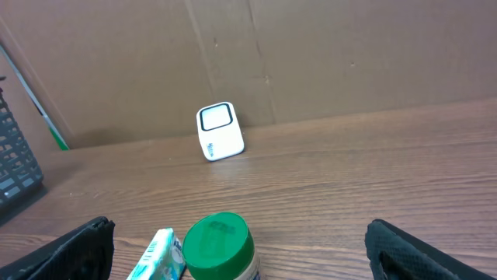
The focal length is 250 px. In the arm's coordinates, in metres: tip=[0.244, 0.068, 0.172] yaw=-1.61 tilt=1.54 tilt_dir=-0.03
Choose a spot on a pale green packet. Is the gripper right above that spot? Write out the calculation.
Pale green packet: pixel (161, 264)
Spot straight below the gripper: below the image
Error right in the image ~ -0.135 m
Error up in the image ~ 0.115 m
Image right, in the arm's axes = (cos(yaw), sin(yaw)) = (cos(-1.61), sin(-1.61)) = (-0.039, -0.999)
Image up, in the arm's axes = (-sin(yaw), cos(yaw)) = (0.999, -0.039)
Move = error right * image right + error up * image up = -0.135 * (-0.039, -0.999) + 0.115 * (0.999, -0.039) = (0.120, 0.130) m
Target = tip + move = (0.244, 0.068) + (0.120, 0.130) = (0.364, 0.198) m
Length of the move = sqrt(0.120**2 + 0.130**2) = 0.177 m
Lined up (within 0.02 m)? 0.177 >= 0.02, so no
